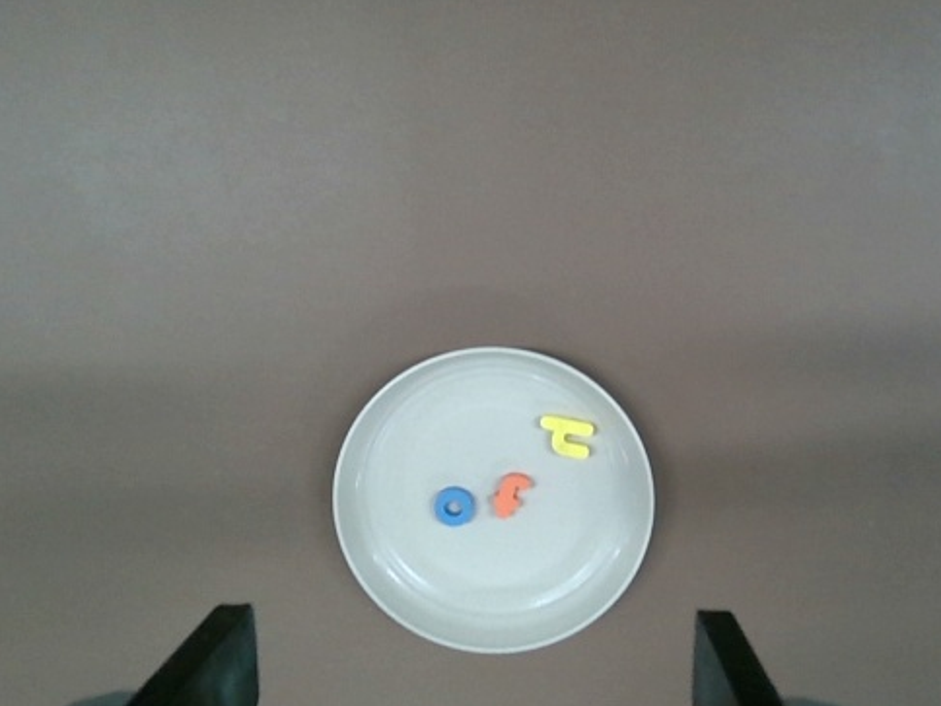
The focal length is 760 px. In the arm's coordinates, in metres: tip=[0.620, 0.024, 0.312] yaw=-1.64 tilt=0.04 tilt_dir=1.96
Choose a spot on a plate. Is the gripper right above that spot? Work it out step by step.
Plate: pixel (494, 481)
Spot straight below the gripper: (526, 383)
Error right in the picture ≈ -0.022 m
Error up in the picture ≈ -0.065 m
Picture right, in the arm's axes = (cos(yaw), sin(yaw)) = (cos(-1.64), sin(-1.64)) = (-0.069, -0.998)
Picture up, in the arm's axes = (-sin(yaw), cos(yaw)) = (0.998, -0.069)
Move = error right * picture right + error up * picture up = -0.022 * (-0.069, -0.998) + (-0.065) * (0.998, -0.069) = (-0.063, 0.026) m
New position = tip + move = (0.620, 0.024) + (-0.063, 0.026) = (0.557, 0.050) m
Length of the move = sqrt((-0.063)^2 + 0.026^2) = 0.068 m
Lined up (within 0.02 m)? 0.068 >= 0.02, so no
